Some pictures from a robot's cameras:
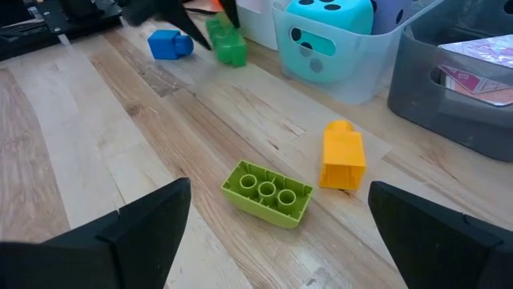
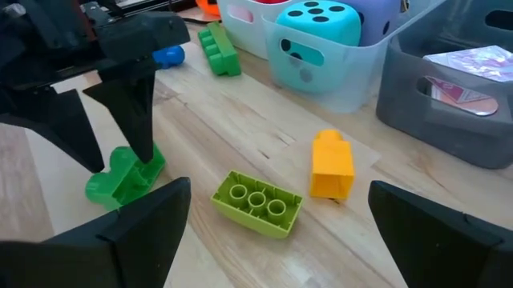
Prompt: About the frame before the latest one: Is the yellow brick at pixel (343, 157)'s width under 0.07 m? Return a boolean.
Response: True

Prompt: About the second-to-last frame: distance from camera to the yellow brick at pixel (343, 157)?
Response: 0.200 m.

